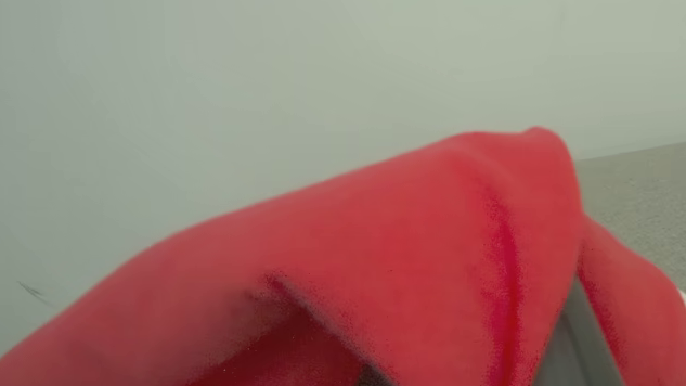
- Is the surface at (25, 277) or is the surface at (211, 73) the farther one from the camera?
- I'd go with the surface at (25, 277).
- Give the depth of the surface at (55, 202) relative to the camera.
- The camera is 81.4 centimeters from the surface at (55, 202).
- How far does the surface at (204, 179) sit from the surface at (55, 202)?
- Close to 19.4 centimeters.
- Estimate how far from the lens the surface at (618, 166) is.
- Maybe 51.0 centimeters.
